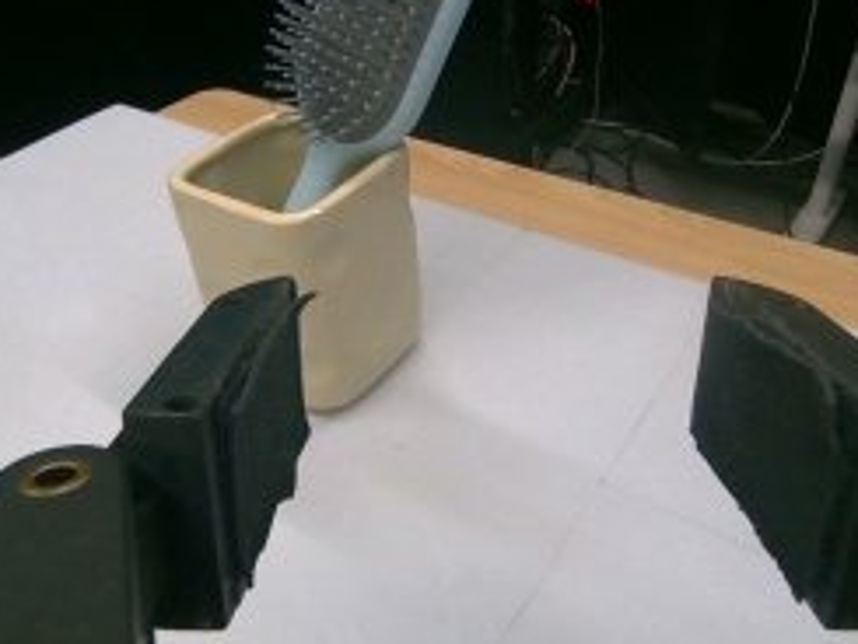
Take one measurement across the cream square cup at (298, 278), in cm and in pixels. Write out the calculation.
True span ~ 13.3 cm
Endpoints: (284, 118), (310, 408)
Apparent span = sqrt((310 - 284)**2 + (408 - 118)**2) = 291 px
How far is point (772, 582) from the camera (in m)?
0.272
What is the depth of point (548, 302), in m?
0.405
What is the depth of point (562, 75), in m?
1.948
